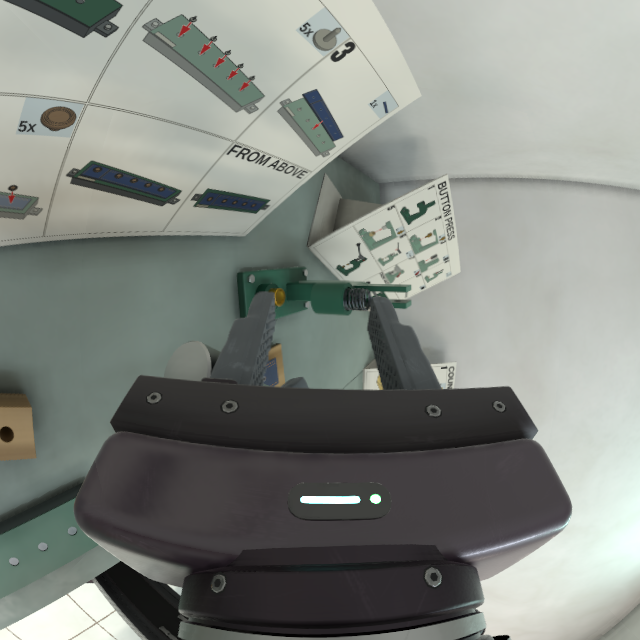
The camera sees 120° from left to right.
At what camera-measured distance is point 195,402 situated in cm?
6.9

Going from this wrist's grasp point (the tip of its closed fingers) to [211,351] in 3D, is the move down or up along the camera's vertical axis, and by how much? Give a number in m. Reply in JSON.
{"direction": "down", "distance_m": 0.018}

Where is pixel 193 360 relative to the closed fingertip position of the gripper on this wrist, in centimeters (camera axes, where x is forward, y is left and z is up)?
(-4.2, 5.5, -2.2)

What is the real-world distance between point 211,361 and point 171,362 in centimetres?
2.6

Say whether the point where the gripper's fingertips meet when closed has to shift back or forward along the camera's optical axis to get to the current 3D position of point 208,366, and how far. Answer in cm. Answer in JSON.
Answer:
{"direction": "back", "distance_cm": 4.7}

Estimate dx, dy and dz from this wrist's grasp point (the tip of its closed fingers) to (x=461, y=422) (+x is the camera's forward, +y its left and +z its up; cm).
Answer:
(-9.6, -3.4, -3.0)

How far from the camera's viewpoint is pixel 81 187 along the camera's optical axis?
0.550 feet

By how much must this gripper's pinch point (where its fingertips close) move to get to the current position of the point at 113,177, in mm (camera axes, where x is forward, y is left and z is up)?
(18, 162, 106)

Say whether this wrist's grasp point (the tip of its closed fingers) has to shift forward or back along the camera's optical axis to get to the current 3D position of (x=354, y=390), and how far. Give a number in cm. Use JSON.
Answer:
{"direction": "back", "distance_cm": 8.6}

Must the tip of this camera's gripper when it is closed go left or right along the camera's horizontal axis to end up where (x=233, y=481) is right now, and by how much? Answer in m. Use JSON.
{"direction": "left", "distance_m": 0.018}

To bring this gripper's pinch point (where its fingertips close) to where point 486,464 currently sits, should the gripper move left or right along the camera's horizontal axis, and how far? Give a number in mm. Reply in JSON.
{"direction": "right", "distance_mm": 35}

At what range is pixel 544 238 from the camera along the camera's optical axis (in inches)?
29.09

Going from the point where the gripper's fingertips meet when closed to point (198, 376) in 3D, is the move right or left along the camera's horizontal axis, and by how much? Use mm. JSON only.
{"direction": "left", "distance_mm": 51}

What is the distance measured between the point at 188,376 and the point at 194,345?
0.55 inches

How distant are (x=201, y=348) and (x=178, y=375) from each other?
0.02 metres

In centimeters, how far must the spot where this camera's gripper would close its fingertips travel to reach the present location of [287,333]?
38.2

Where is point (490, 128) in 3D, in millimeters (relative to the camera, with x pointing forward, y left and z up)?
(448, -331, 372)

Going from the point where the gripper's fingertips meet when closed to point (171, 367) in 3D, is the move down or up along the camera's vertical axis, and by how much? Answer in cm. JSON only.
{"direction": "down", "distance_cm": 2.7}

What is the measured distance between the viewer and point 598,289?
0.67 meters

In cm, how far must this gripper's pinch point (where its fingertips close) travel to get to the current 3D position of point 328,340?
52.2
